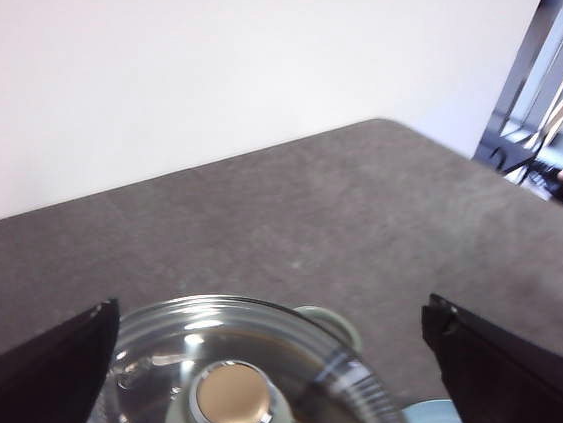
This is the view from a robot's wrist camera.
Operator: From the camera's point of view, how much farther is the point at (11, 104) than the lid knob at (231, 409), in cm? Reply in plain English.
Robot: The difference in camera distance, the point at (11, 104) minus the lid knob at (231, 409), is 30.2 cm.
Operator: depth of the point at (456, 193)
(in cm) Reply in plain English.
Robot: From the viewpoint of this photo, the point at (456, 193) is 83.3 cm away.
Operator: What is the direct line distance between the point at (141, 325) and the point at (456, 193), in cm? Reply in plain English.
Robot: The 3D distance between the point at (141, 325) and the point at (456, 193) comes to 66.3 cm.
